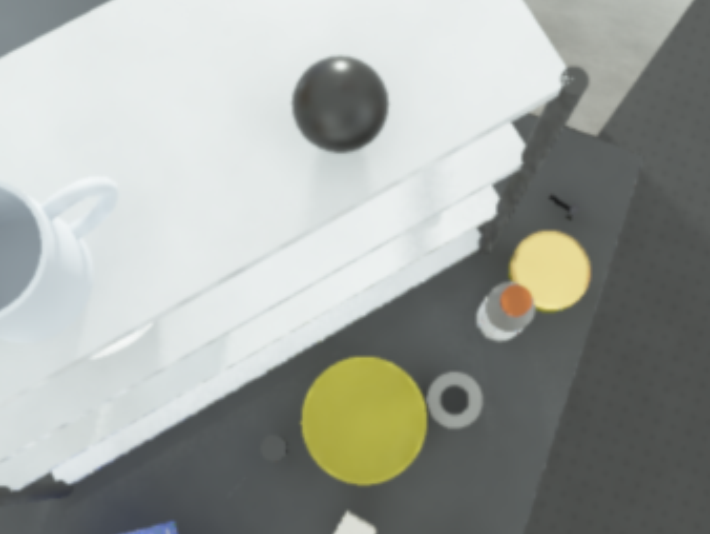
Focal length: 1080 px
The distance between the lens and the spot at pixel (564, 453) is 184 cm.
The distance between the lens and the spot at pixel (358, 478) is 113 cm.
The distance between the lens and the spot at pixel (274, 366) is 117 cm.
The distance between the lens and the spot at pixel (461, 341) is 118 cm.
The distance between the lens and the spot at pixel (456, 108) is 65 cm.
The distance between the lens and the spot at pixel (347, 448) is 116 cm.
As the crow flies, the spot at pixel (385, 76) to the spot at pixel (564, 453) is 131 cm.
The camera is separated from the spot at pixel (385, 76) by 65 cm.
